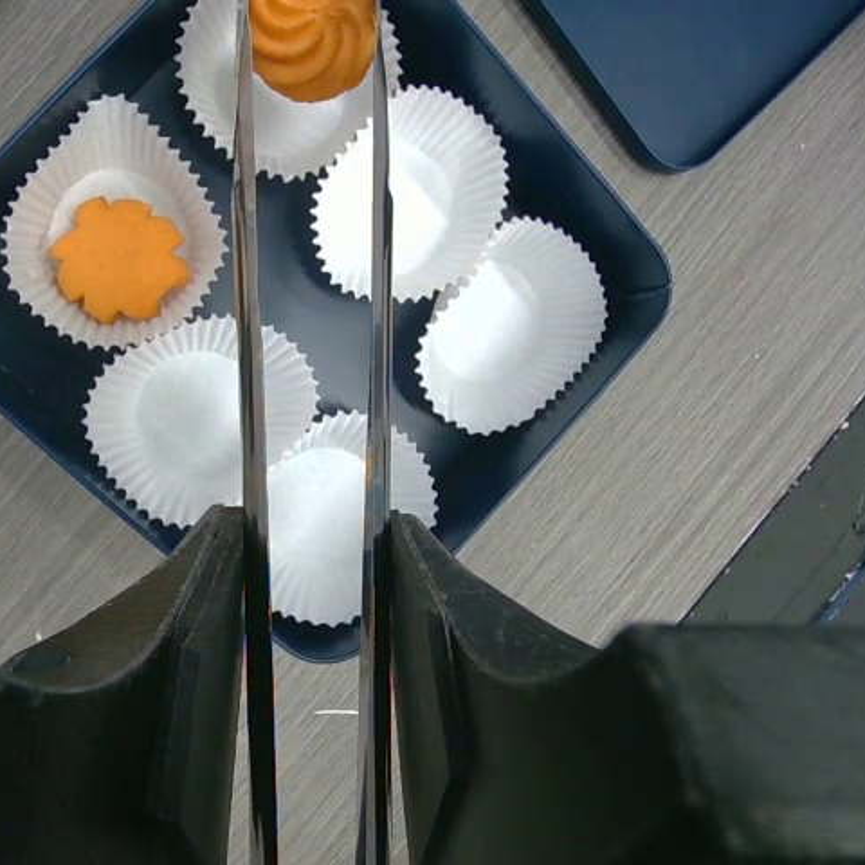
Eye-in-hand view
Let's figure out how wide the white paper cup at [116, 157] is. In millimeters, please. 64
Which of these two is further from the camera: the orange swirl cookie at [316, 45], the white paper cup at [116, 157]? white paper cup
